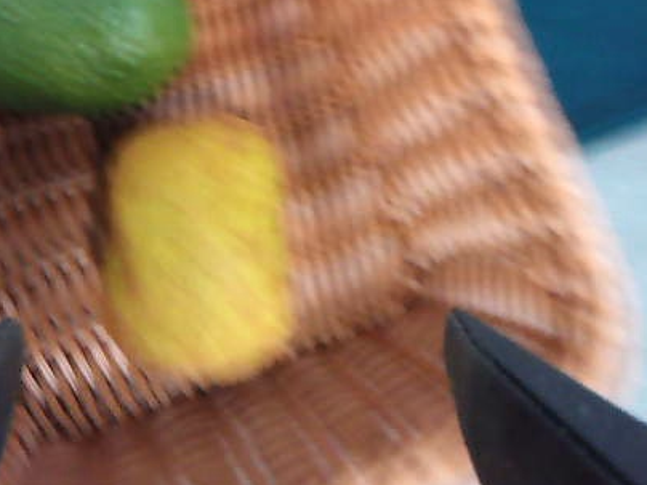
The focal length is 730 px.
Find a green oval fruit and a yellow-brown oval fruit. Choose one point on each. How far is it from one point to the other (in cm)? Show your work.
Green oval fruit: at (36, 5), depth ~ 18.5 cm
Yellow-brown oval fruit: at (196, 247), depth ~ 18.4 cm
Gap in the image plane ~ 7.4 cm
Depth gap = 18.5 - 18.4 = 0.1 cm
Distance = sqrt(gap in the image plane**2 + depth gap**2) = sqrt(7.4**2 + 0.1**2) = 7.4 cm
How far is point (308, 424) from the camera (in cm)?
19.7
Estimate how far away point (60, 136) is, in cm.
22.9
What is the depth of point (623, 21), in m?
0.27
